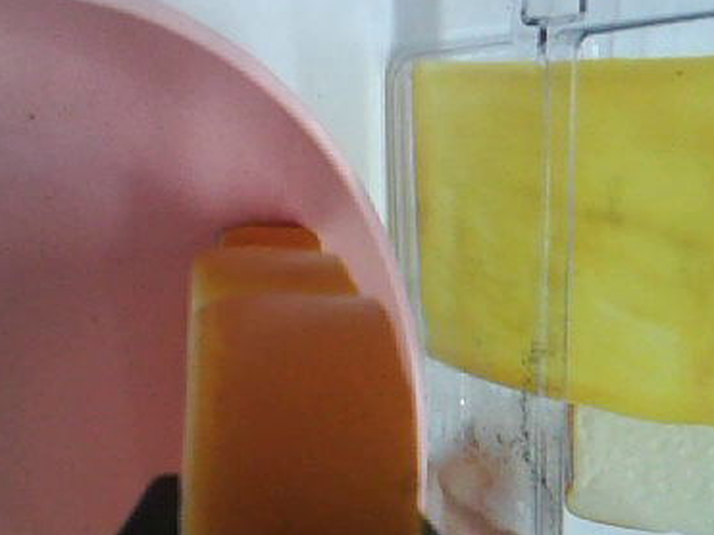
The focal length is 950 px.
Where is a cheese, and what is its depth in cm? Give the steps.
Pixel: (649, 326)
Edge pixels: (583, 62), (583, 401)
Size in the image = 401 - 62 = 339 px
Physical size ≈ 7.8 cm
Depth = focal length * physical size / size in the image = 950 * 7.8 / 339 = 21.9 cm
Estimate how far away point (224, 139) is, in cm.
17.3
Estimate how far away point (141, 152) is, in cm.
17.0
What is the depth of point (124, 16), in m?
0.139
